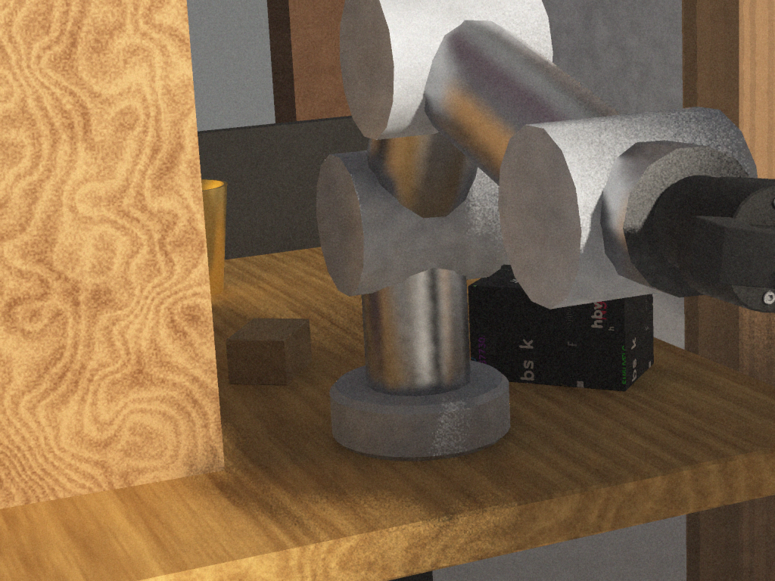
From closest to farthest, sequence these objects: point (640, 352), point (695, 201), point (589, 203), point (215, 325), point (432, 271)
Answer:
point (695, 201) < point (589, 203) < point (432, 271) < point (640, 352) < point (215, 325)

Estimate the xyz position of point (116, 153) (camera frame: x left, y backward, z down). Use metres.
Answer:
(0.153, -0.871, -0.077)

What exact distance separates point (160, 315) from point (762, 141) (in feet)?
4.027

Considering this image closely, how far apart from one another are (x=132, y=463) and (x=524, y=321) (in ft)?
0.984

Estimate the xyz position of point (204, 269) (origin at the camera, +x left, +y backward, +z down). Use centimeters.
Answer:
(10.7, -90.2, -1.2)

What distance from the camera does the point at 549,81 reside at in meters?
0.769

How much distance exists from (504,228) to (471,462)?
0.214 m

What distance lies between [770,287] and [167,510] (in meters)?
0.445

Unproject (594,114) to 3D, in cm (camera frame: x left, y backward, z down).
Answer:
(-10.0, -74.1, -8.5)

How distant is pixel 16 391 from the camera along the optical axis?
0.877 metres

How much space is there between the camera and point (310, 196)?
1555 mm

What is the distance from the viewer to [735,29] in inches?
75.06

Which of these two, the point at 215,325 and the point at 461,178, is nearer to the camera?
the point at 461,178

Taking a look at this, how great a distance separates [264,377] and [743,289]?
57.7 centimetres

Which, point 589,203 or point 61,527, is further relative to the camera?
point 61,527

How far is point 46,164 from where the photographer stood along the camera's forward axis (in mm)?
858

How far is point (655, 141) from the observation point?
27.61 inches

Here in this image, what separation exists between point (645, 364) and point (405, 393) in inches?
8.74

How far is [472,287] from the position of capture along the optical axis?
107.3 cm

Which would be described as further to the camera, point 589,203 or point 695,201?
point 589,203

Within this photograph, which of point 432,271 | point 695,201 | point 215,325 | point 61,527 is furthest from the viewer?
point 215,325

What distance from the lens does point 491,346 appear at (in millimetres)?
1077

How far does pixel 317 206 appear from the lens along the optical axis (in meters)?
0.968
